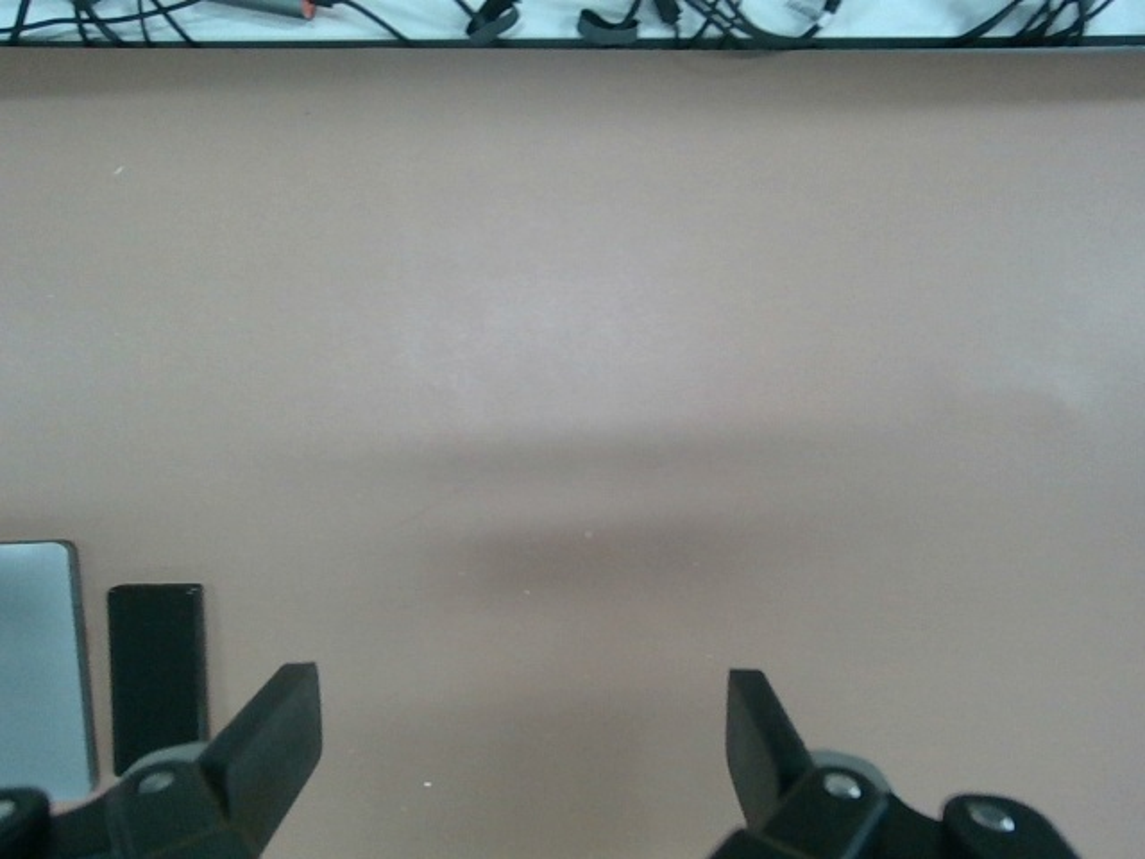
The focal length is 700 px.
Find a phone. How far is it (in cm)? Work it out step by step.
Position in the image: (156, 634)
Edges: (155, 585), (161, 748)
Size in pixels = √((161 − 155)² + (748 − 585)²) = 163 px
Physical size ≈ 13.5 cm
Distance = focal length × physical size / size in pixels = 700 × 13.5 / 163 = 58.0 cm
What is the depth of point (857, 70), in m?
0.546
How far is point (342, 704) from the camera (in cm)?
56.8
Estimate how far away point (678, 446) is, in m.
0.562
